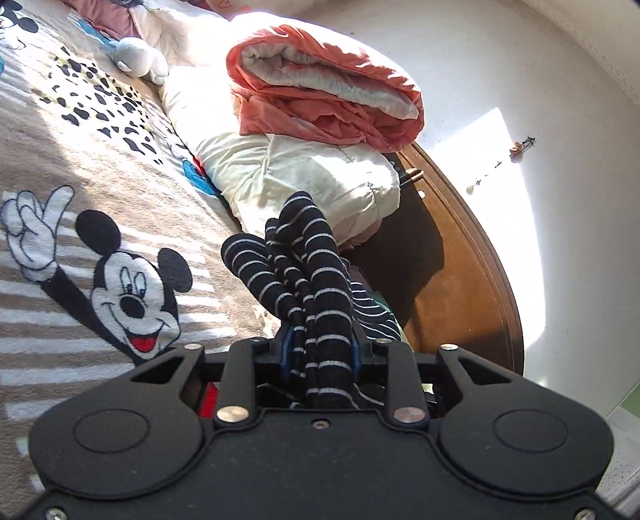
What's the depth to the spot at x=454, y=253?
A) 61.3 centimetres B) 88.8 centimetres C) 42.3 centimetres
B
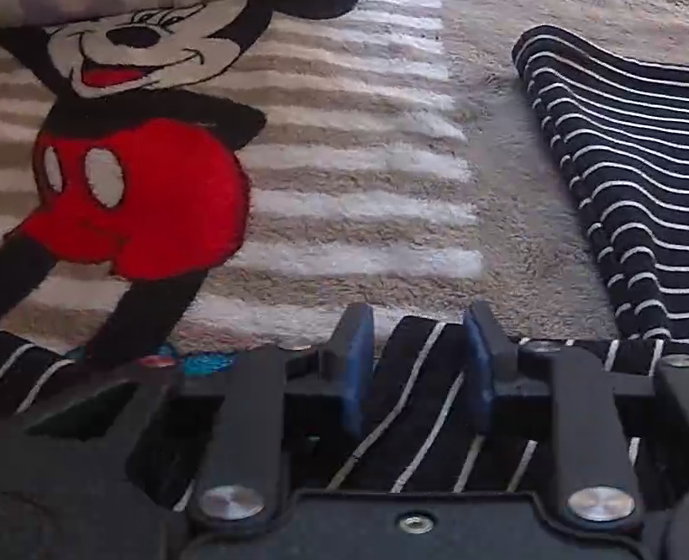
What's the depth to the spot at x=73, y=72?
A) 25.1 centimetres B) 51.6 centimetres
A
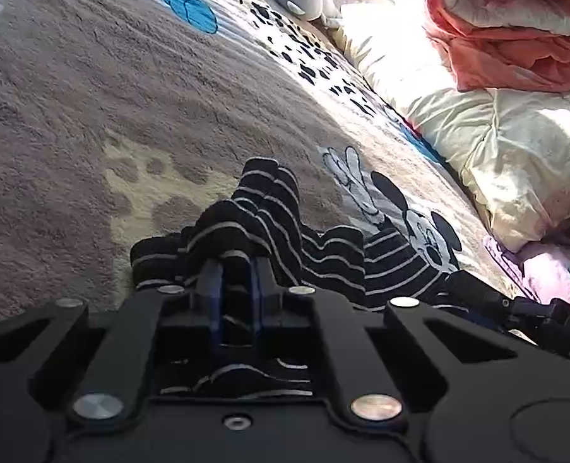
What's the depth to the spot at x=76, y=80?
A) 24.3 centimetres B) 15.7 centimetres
A
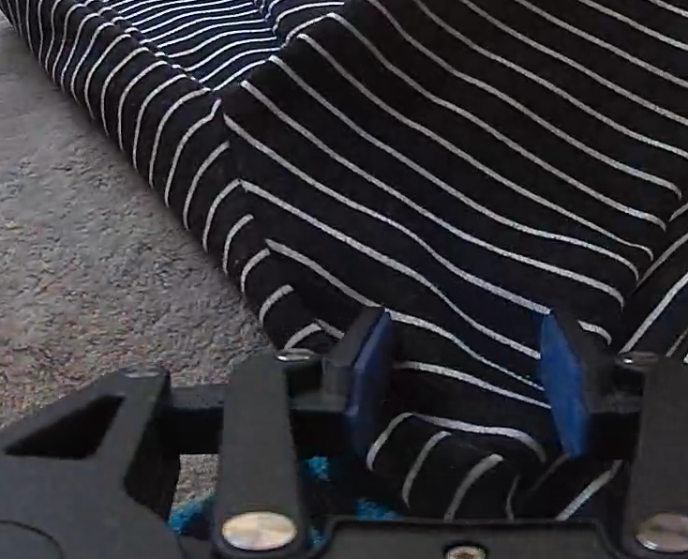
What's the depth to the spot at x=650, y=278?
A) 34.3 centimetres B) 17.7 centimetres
B
